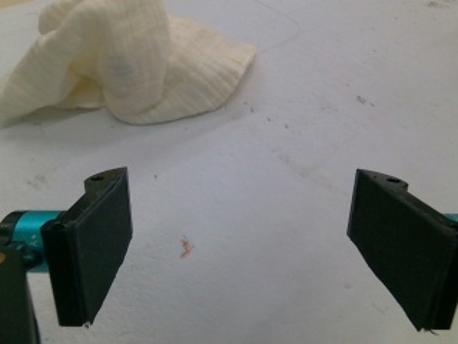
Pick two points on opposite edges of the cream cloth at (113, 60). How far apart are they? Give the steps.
Actual size: about 15.5 cm
Opposite edges: (23, 58), (247, 65)
Size in pixels = sqrt((247 - 23)^2 + (65 - 58)^2) = 224 px
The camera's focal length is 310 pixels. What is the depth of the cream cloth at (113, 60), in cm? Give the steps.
Distance = focal length * actual size / size in pixels = 310 * 15.5 / 224 = 21.5 cm
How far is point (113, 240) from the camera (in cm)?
8.8
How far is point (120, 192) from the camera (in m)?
0.095
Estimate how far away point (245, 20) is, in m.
0.338
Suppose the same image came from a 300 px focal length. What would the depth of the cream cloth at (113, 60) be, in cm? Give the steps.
Distance = focal length * actual size / size in pixels = 300 * 15.5 / 224 = 20.8 cm
